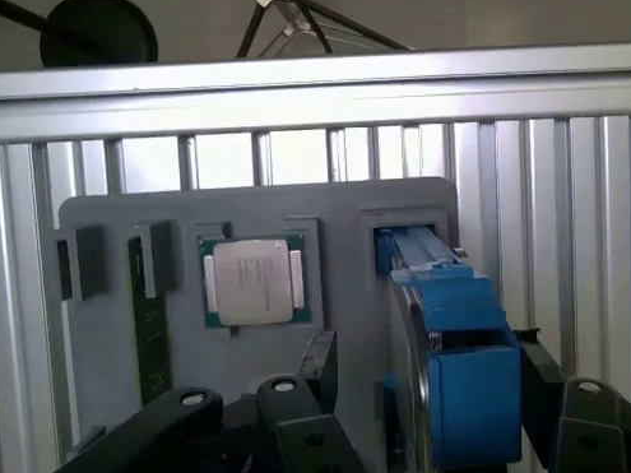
Prompt: open gripper how much for the square silver chip at (x=253, y=282)? In centimetres, please. Roughly is fine.
Response: roughly 4 cm

Prompt: Which one's further back, the square silver chip at (x=253, y=282) or the disk at (x=453, y=374)?
Response: the square silver chip

Prompt: Tell me the distance from the camera to the narrow green memory strip at (x=144, y=316). In centimetres, please. Roughly is fine.
Response: roughly 24 cm

